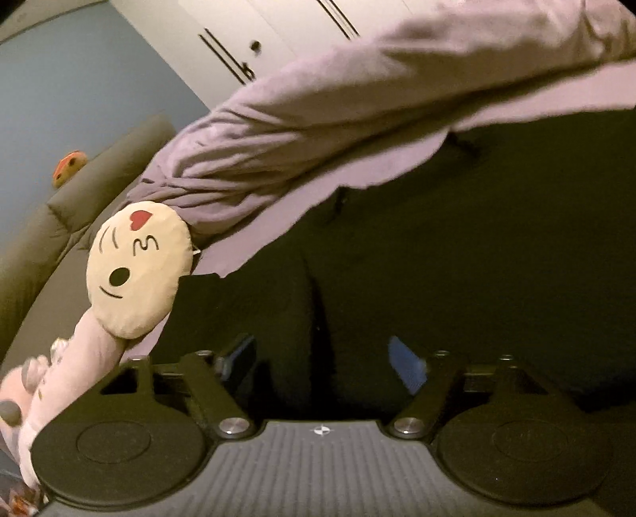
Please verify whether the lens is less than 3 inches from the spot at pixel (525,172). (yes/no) No.
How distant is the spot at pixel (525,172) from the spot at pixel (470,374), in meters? 0.181 meters.
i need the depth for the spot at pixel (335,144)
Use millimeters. 436 millimeters.
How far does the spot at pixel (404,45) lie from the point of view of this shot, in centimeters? 27.7 centimeters.
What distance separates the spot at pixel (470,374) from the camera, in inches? 3.1 inches.
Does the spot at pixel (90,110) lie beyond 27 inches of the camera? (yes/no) Yes.
